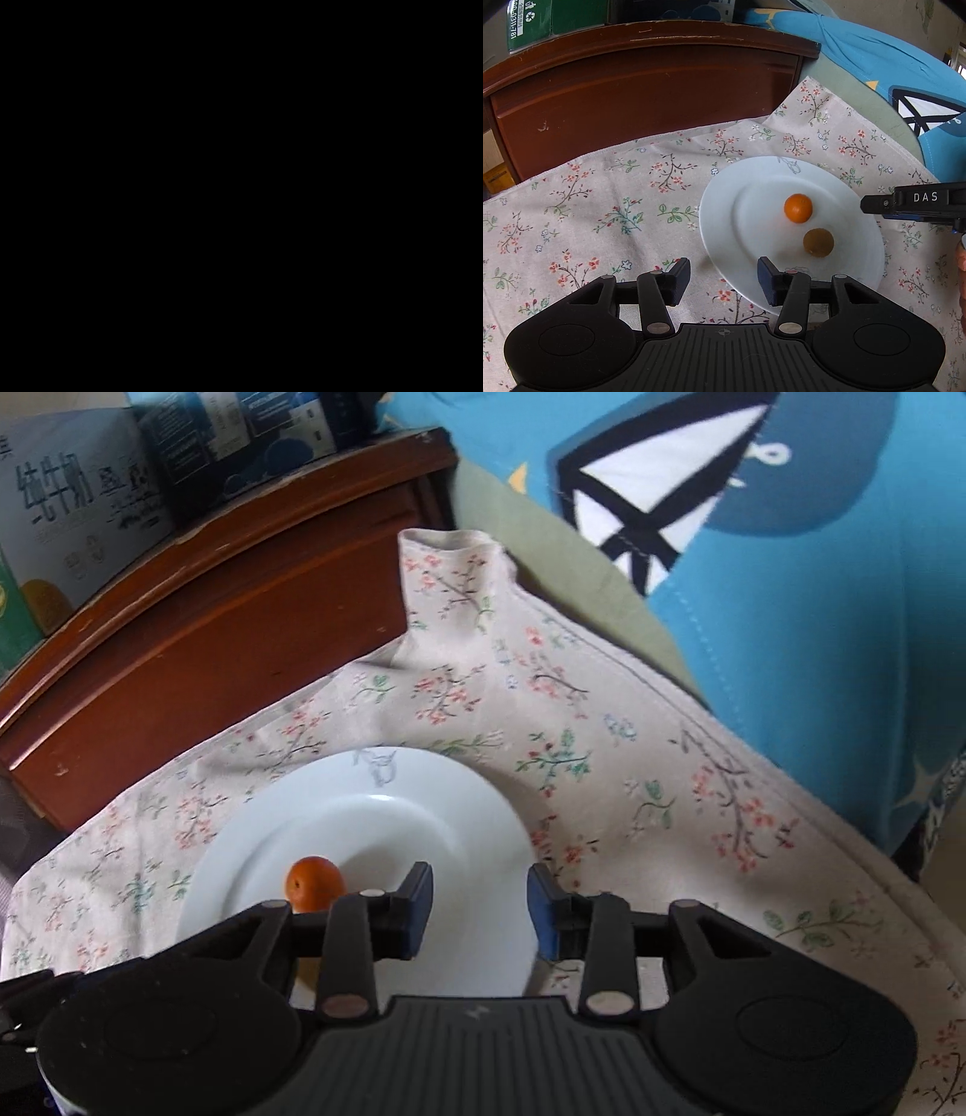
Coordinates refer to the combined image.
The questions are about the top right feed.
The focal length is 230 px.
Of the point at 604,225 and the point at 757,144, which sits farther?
the point at 757,144

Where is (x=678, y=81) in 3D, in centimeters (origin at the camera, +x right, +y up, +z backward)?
(-5.6, 15.5, -24.0)

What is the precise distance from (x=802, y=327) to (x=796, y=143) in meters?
0.317

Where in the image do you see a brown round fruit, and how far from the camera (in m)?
(818, 243), 0.186 m

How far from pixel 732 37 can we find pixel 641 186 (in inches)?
8.04

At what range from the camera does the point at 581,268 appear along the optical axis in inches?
6.39

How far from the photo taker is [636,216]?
0.208 meters

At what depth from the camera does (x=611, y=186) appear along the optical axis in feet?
0.741

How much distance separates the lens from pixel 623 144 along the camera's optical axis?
26.3 cm

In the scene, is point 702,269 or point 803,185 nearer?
point 702,269

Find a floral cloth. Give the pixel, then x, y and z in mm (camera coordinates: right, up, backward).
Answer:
[603, 211], at (-122, -3, -205)

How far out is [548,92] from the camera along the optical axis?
16.1 centimetres

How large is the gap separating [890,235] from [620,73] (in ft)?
1.236

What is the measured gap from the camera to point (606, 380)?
0.118 ft

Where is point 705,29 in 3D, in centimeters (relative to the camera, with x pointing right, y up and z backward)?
(-2.1, 19.6, -18.9)

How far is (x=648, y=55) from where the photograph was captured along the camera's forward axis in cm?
19.5

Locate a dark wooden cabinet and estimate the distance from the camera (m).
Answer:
[633, 90], 0.219 m

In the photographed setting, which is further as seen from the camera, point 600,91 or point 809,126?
point 809,126

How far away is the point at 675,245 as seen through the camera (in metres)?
0.194

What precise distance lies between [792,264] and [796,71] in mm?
305

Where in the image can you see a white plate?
[719, 217]
